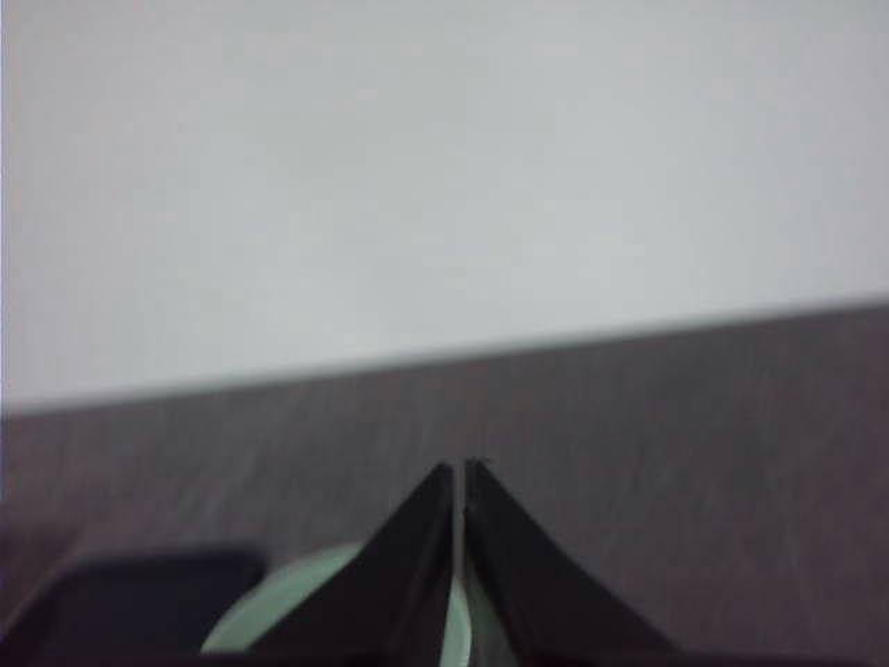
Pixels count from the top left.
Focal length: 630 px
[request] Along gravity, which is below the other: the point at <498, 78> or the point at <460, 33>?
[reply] point at <498, 78>
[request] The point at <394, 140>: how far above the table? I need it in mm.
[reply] 255
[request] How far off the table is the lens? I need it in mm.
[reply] 295
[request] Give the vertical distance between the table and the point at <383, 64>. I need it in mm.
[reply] 329
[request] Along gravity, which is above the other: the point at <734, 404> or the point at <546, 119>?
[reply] point at <546, 119>
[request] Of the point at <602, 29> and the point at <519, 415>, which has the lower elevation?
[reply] point at <519, 415>
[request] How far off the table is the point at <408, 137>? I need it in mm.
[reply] 256
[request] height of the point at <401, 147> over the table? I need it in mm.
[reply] 247
